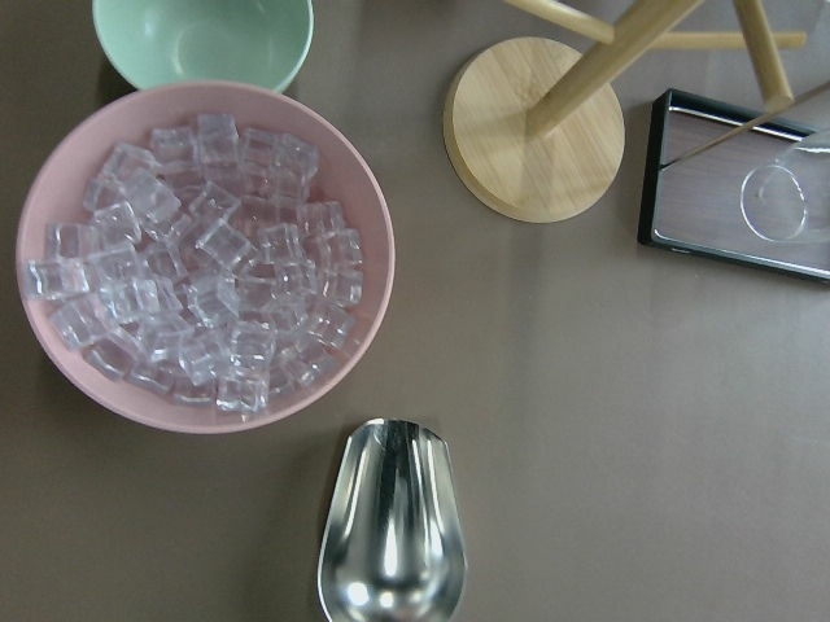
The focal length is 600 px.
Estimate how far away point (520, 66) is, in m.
0.477
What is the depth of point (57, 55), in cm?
41.5
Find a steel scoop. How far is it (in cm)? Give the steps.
Position in the image: (393, 564)
Edges: (328, 520), (458, 520)
Span in pixels = 458 - 328 = 130 px
Actual span ≈ 8.8 cm
Distance = focal length × actual span / span in pixels = 600 × 8.8 / 130 = 40.6 cm
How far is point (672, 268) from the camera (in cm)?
49.8
